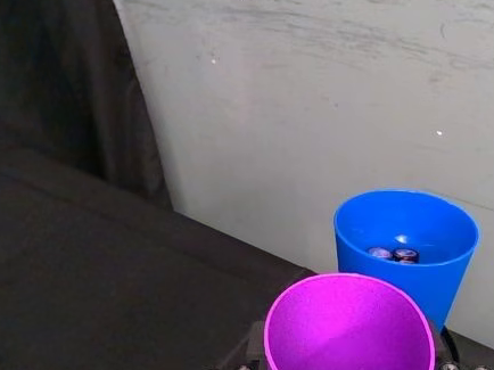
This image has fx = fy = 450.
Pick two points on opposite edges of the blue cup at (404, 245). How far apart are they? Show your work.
True size ≈ 6.2 cm
Edges: (337, 212), (462, 274)
Size in pixels = √((462 − 337)² + (274 − 212)²) = 140 px
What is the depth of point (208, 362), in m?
0.35
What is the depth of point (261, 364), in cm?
14.3
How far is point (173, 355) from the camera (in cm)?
35.3
